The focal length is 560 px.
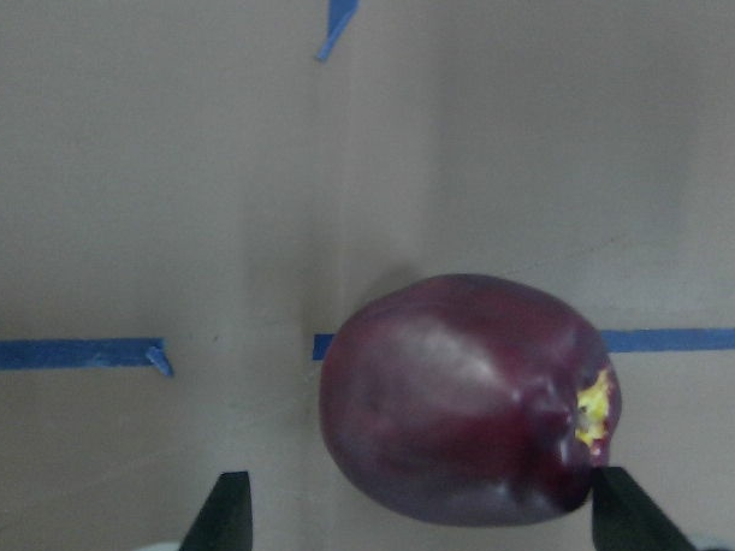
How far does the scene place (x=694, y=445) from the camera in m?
0.251

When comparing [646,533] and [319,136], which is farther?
[319,136]

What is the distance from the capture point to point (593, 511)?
0.143 m

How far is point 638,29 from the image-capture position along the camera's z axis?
213 mm

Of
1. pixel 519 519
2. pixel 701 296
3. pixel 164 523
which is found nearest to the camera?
pixel 519 519

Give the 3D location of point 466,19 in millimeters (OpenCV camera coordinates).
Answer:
(35, -91, 198)

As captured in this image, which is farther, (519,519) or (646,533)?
(519,519)

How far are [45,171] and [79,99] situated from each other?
2.5cm

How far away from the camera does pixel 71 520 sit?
0.648 feet

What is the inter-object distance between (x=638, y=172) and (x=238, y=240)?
15.8 cm

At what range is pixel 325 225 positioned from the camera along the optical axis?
0.655ft

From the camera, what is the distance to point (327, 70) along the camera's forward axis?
191 mm

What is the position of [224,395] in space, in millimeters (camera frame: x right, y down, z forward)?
(-52, 43, 202)

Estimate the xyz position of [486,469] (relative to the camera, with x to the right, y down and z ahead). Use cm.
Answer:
(3.3, 5.4, 15.5)

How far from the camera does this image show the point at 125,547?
20.3cm

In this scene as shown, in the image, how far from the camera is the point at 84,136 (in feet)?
0.588

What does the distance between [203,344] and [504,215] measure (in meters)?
0.121

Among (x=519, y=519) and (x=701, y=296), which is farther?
(x=701, y=296)

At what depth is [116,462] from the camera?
198 mm

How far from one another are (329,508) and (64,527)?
0.095 metres

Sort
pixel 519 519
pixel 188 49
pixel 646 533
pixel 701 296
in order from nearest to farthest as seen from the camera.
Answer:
pixel 646 533 < pixel 519 519 < pixel 188 49 < pixel 701 296

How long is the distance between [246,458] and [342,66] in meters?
0.145

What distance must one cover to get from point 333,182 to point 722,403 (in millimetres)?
203
